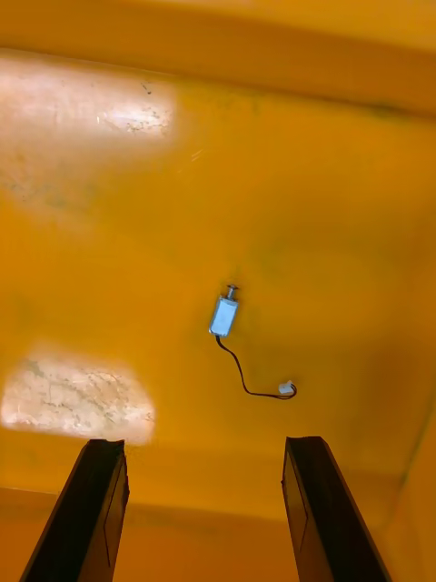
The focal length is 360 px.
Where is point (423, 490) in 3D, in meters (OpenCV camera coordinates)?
(0.135, 0.132, 0.223)

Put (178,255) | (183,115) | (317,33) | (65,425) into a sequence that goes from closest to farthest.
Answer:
(317,33)
(183,115)
(178,255)
(65,425)

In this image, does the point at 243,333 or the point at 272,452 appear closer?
the point at 243,333

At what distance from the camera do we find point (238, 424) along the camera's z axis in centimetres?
22.7

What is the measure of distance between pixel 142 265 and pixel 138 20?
0.362 feet

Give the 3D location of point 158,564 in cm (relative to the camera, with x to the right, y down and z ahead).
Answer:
(-3.1, 17.3, 21.6)

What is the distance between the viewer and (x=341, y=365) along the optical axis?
21.4cm

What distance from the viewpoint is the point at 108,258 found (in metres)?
0.196

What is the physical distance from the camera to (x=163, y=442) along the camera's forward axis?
0.232 meters

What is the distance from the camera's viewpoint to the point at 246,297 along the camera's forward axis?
20.2 cm

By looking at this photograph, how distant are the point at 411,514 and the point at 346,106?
0.252m

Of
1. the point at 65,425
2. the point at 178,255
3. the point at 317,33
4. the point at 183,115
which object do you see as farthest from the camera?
the point at 65,425

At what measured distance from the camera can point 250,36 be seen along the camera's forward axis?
127 mm

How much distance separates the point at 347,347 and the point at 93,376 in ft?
0.505

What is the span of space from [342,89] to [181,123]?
7.7cm

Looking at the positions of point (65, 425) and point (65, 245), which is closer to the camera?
point (65, 245)

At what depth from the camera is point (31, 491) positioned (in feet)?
0.803

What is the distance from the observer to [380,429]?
0.746 feet

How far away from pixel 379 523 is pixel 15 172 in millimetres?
324

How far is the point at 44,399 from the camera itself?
22.3 centimetres

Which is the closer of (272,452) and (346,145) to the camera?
(346,145)

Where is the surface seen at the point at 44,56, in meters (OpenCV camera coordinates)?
(-0.078, -0.107, 0.167)

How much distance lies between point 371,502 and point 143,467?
0.521ft
